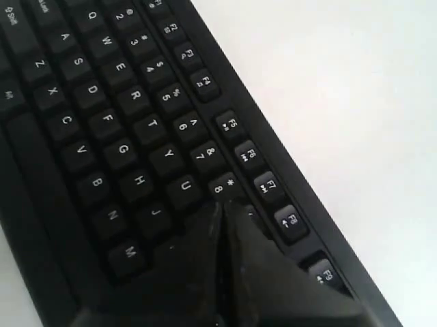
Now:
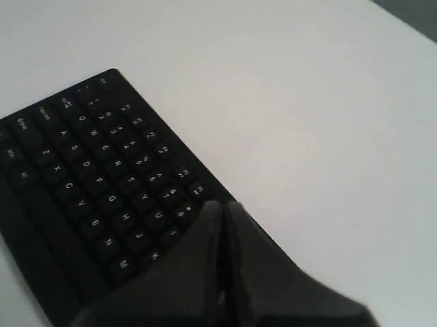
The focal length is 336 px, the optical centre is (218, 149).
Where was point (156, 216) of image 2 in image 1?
[182, 186]
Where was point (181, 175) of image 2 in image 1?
[225, 127]
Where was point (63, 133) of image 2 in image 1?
[65, 36]
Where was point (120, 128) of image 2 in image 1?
[144, 37]
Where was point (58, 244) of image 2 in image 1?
[46, 204]
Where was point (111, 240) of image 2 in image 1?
[116, 213]
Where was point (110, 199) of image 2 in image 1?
[121, 149]
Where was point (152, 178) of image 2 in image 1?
[183, 126]
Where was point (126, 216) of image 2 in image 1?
[140, 179]
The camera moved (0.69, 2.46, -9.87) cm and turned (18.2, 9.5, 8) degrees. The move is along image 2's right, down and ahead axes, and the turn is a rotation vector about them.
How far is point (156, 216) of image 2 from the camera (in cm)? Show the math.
Match in image 1: (182, 186)
Lens distortion: small
Without the rotation = (182, 186) rotated by (-18.2, -9.5, -8) degrees = (132, 315)
Parallax in y = 315 - 216 = 99 px
Pixels from centre = 315 - 149 = 166 px
Depth = (focal length × move down - pixels from centre × move ahead) / parallax = (336 × 2.46 - 166 × (-9.87)) / 99 = (826.56 - (-1638.42)) / 99 = 2464.98 / 99 = 24.9 cm
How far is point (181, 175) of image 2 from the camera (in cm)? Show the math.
Match in image 1: (225, 127)
Lens distortion: small
Without the rotation = (225, 127) rotated by (-18.2, -9.5, -8) degrees = (172, 239)
Parallax in y = 239 - 175 = 64 px
Pixels from centre = 239 - 149 = 90 px
Depth = (focal length × move down - pixels from centre × move ahead) / parallax = (336 × 2.46 - 90 × (-9.87)) / 64 = (826.56 - (-888.3)) / 64 = 1714.86 / 64 = 26.8 cm
